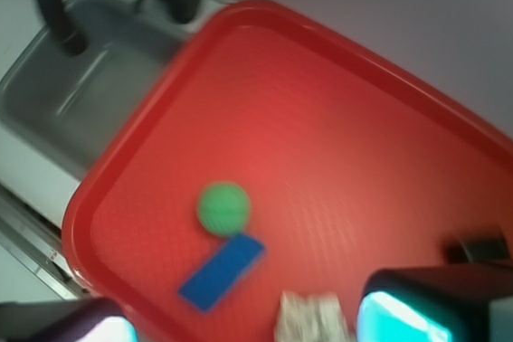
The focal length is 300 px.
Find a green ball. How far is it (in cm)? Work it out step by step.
Position in the image: (224, 203)
Endpoints: (197, 209), (250, 209)
Span in pixels = 250 − 197 = 53 px
True span ≈ 3.8 cm
Distance from the camera = focal length × true span ÷ span in pixels = 300 × 3.8 ÷ 53 = 21.5 cm
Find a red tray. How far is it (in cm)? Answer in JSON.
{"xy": [361, 166], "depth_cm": 25.2}
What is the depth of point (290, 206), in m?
0.248
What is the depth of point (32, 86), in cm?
27.8
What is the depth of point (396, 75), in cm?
25.3
